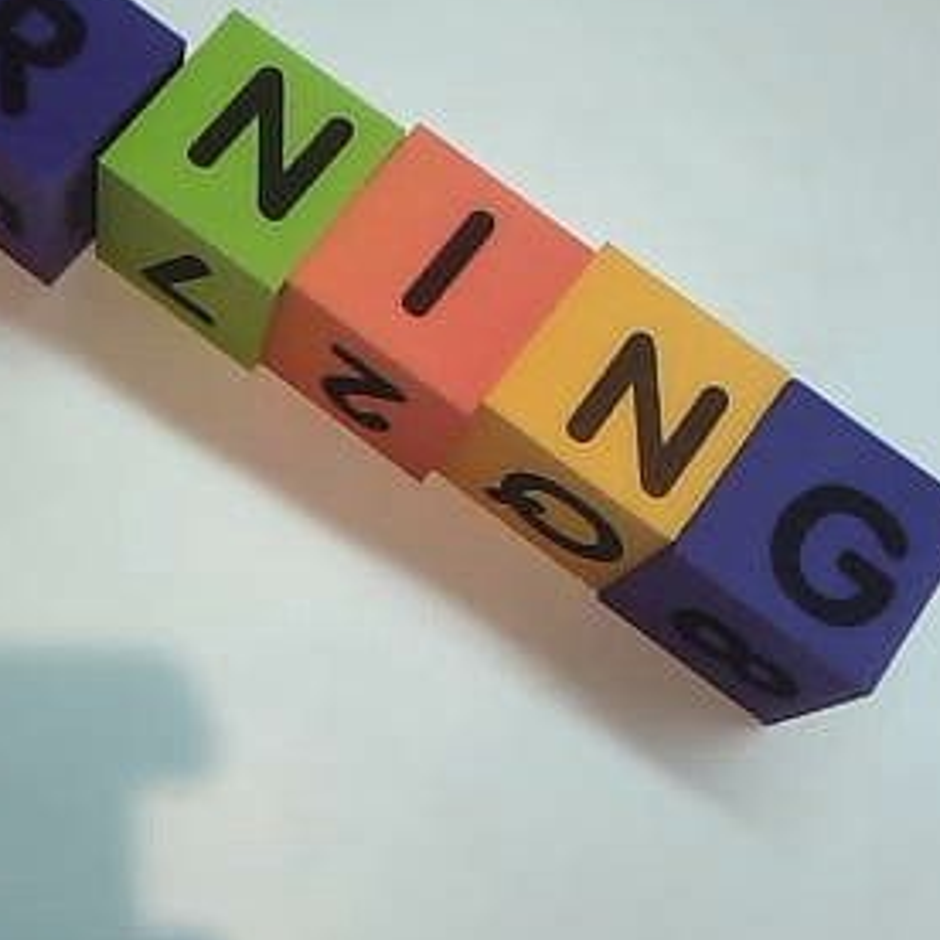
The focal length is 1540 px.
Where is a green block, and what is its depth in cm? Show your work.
Position in the image: (253, 148)
Edges: (155, 293), (315, 68)
Size in the image = sqrt((315 - 155)**2 + (293 - 68)**2) = 276 px
True size ~ 6.5 cm
Depth = focal length * true size / size in the image = 1540 * 6.5 / 276 = 36.3 cm
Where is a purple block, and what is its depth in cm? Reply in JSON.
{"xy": [28, 63], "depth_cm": 33.8}
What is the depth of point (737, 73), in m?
0.422
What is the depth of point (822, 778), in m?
0.371
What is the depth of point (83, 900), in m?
0.343
